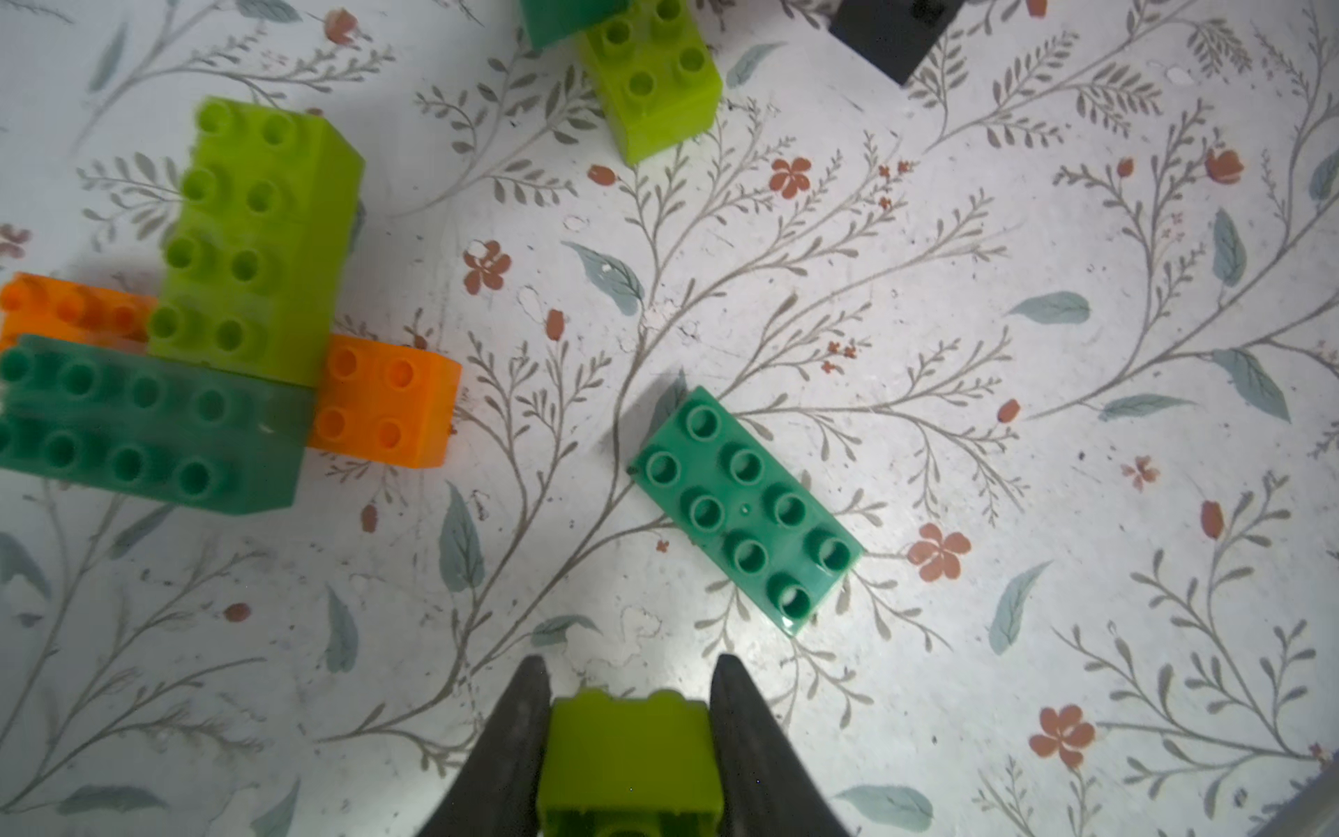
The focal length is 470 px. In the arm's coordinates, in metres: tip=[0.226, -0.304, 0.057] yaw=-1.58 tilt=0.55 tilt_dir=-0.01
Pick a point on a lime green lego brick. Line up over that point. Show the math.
Lime green lego brick: pixel (258, 245)
Where the gripper would land: (637, 678)
Offset right in the picture ≈ -0.094 m
Offset up in the picture ≈ 0.091 m
Picture right, in the arm's axes = (cos(yaw), sin(yaw)) = (cos(-1.58), sin(-1.58)) = (-0.009, -1.000)
Picture up, in the arm's axes = (-sin(yaw), cos(yaw)) = (1.000, -0.009)
Move = offset right × picture right + offset up × picture up = -0.094 × (-0.009, -1.000) + 0.091 × (1.000, -0.009) = (0.092, 0.093) m
New position = tip + move = (0.226, -0.304) + (0.092, 0.093) = (0.318, -0.211) m
Length of the move = √(0.092² + 0.093²) = 0.131 m
Lined up before moving (within 0.02 m)? 0.131 ≥ 0.02, so no
